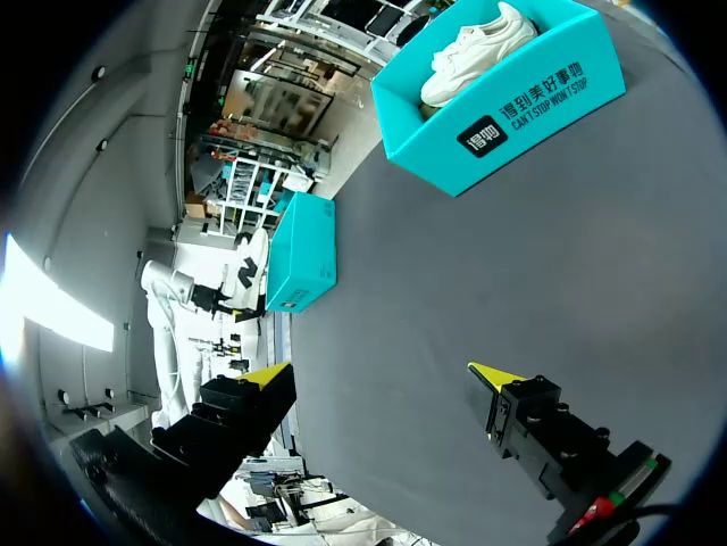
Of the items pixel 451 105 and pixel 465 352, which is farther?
pixel 465 352

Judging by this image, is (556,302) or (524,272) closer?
(556,302)

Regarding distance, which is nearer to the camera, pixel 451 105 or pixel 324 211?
pixel 451 105

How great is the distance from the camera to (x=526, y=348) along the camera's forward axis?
0.24 meters

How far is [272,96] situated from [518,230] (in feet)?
18.89

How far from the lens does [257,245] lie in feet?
2.36

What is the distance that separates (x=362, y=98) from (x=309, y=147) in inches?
43.60

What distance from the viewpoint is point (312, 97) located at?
154.85 inches

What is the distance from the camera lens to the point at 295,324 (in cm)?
95.1

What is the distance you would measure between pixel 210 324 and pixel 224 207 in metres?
2.15

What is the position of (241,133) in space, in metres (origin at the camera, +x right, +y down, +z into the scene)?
(-1.920, -2.009, 2.405)

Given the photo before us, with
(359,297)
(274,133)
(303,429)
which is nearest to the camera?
(359,297)

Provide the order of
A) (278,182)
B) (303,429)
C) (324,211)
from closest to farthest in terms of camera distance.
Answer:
(324,211)
(303,429)
(278,182)

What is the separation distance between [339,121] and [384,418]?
426.0cm

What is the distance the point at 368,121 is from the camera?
97.11 inches

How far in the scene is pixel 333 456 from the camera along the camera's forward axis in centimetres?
59.1

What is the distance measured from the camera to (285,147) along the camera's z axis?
9.421ft

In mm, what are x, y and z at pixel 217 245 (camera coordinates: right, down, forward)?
(-3426, -734, 4112)

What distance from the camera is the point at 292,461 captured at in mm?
1671

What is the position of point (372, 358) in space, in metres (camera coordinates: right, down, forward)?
(-0.020, 0.169, 0.495)

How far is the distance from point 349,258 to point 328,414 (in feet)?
1.56

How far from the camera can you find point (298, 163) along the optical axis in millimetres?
3021

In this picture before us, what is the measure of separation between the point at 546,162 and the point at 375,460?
2.127 feet
